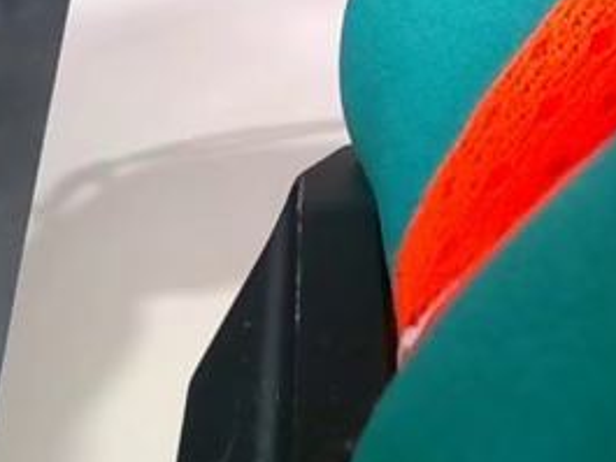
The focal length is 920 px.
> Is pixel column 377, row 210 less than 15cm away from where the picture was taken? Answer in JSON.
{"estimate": true}
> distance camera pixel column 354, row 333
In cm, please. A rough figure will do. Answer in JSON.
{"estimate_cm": 7}
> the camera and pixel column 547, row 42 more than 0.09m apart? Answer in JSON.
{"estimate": false}
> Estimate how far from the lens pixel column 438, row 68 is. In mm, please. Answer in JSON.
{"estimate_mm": 71}
